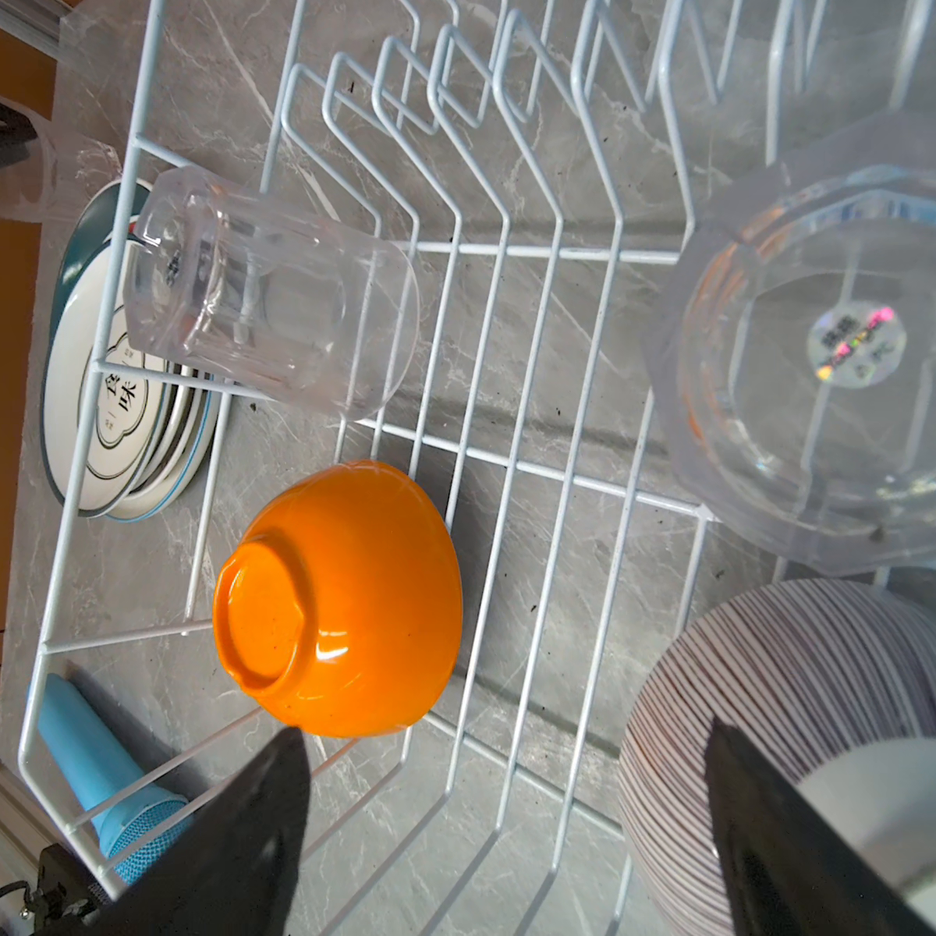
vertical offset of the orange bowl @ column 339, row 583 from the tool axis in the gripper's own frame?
3.9 cm down

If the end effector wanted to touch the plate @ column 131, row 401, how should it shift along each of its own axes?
25.1 cm left; 4.3 cm down; 27.5 cm forward

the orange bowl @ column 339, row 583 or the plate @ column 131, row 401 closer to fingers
the orange bowl

